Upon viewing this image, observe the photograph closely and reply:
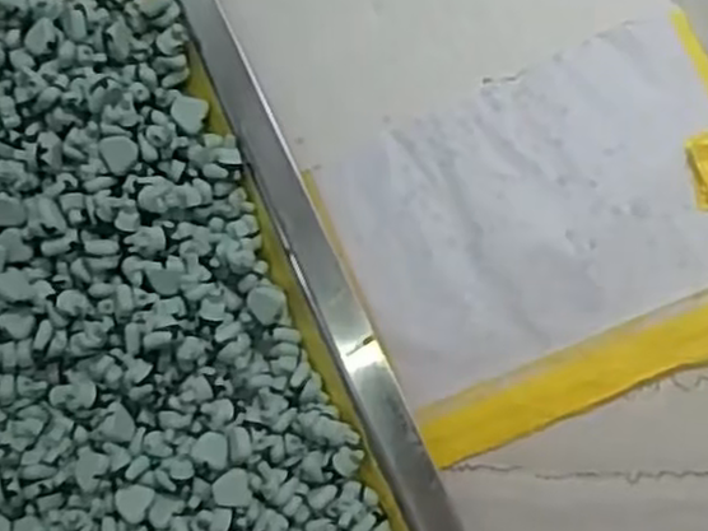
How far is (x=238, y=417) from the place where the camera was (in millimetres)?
295

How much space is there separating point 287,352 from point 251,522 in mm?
55

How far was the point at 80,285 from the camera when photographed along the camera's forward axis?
30.1 cm

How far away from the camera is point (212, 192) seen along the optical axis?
300mm

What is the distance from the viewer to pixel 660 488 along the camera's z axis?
0.296 m

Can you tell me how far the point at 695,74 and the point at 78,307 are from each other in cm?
21.0

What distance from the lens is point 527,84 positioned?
1.019ft

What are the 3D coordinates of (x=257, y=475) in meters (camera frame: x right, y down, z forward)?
(-0.030, 0.067, 0.293)

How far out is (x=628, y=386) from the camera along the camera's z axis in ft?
0.982

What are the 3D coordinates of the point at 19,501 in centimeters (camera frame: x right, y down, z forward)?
(-10.7, 7.6, 29.5)

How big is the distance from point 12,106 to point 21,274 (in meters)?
0.056

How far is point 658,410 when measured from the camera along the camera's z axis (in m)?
0.299

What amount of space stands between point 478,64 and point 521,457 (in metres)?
0.129

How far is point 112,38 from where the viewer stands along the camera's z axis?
0.308 metres

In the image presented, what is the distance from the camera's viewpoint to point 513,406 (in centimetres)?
29.9

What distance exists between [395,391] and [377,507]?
0.121ft

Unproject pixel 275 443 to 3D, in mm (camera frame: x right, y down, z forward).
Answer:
(-25, 57, 295)

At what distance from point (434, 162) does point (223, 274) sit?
0.078 m
